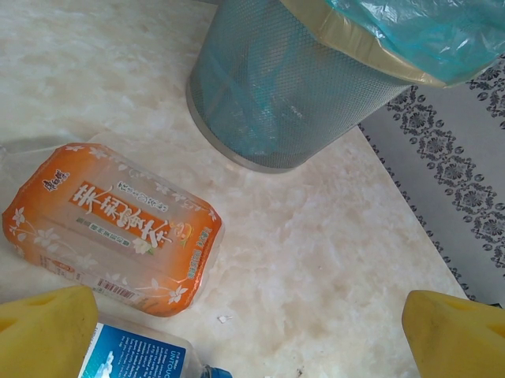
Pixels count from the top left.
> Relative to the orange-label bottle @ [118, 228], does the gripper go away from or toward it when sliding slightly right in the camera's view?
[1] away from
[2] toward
1
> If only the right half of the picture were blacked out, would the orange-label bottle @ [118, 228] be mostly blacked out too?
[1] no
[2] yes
1
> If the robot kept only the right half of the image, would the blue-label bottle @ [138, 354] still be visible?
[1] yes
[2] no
2
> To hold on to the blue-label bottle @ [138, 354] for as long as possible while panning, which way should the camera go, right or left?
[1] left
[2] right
1
